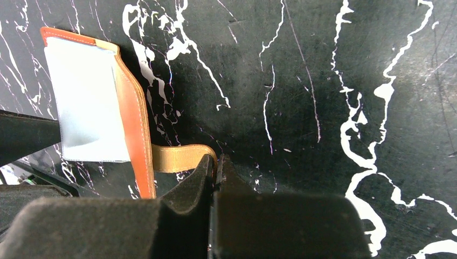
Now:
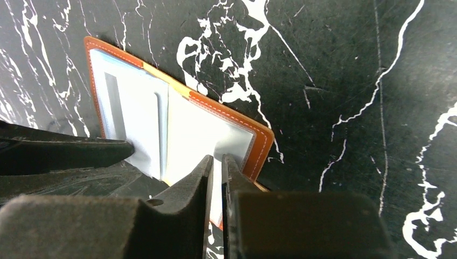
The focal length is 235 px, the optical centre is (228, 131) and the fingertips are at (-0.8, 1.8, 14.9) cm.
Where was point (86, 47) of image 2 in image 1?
[44, 38]
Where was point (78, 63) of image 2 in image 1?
[42, 60]
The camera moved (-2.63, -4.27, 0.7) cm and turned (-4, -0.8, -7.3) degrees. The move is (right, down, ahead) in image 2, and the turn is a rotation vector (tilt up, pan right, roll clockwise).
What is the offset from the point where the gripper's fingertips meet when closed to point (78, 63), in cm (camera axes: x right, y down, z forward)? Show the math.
Same point in image 1: (42, 60)
Lens distortion: small
Without the rotation = (42, 60) rotated by (4, 0.8, 7.3) degrees = (54, 19)
Shift in y = 19 - 63 = -44 px
Pixels from centre = 19 - 131 = -112 px
Depth = (focal length * move down - pixels from centre * move ahead) / shift = (235 * (-4.27) - (-112) * 0.7) / (-44) = (-1003.45 - (-78.4)) / (-44) = -925.05 / (-44) = 21.0 cm
Right of the camera ~ -13.6 cm
Down from the camera ~ -6.2 cm
From the fingertips = (right, down, depth) - fingertips = (-13.6, -6.2, 21.0) - (-0.8, 1.8, 14.9) = (-12.8, -8.0, 6.1) cm
Would the fingertips close on that exact spot? no
